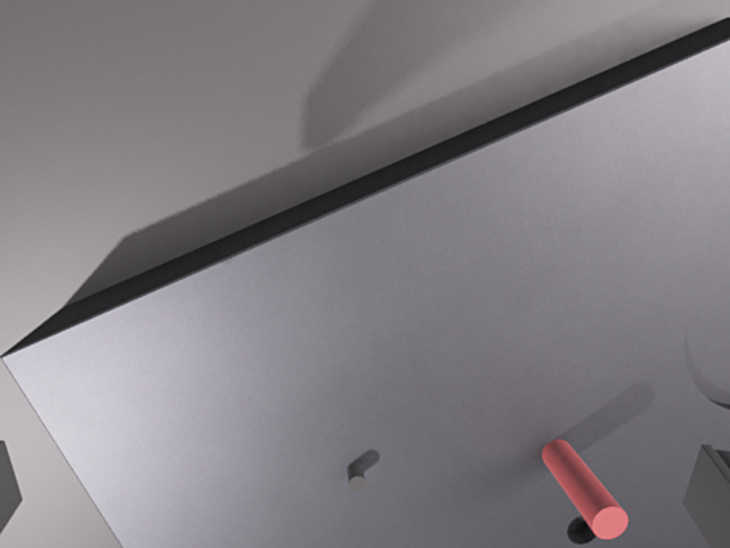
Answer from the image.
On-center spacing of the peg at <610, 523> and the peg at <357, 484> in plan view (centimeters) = 5
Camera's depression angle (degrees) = 75
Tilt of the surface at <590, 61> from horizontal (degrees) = 0
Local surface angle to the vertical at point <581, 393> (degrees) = 90
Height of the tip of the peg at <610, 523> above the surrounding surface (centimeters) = 3
